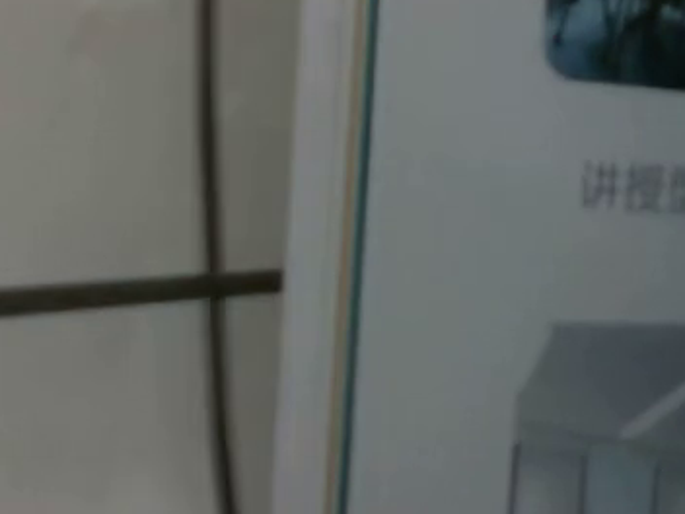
1. For my depth test, please say which of the point at (148, 452) and the point at (281, 73) is the farther object. Reply in plain English.
Of the point at (148, 452) and the point at (281, 73), the one sitting further away is the point at (281, 73).
2. Calculate the distance from the point at (129, 398) to the point at (183, 242). Measure in cm. Round it. Reply in plain English.
The segment joining the point at (129, 398) and the point at (183, 242) has a length of 2 cm.
3. The point at (248, 59) — depth? Measure in cm. Round it. Reply in plain English.
Along the camera's viewing axis, the point at (248, 59) is 17 cm out.
4. If I'm looking through this camera, how far away is the point at (230, 246)? Measure in cm. Round it. Reply in plain English.
The camera is separated from the point at (230, 246) by 16 cm.
5. For this image, determine the depth of the point at (183, 242). Measure in cm. Round it. Reply in plain English.
Along the camera's viewing axis, the point at (183, 242) is 16 cm out.
6. So how far is the point at (281, 73) from the point at (111, 71)? Measure in cm. Round it. Reply in plain English.
The point at (281, 73) and the point at (111, 71) sit about 3 cm from each other.
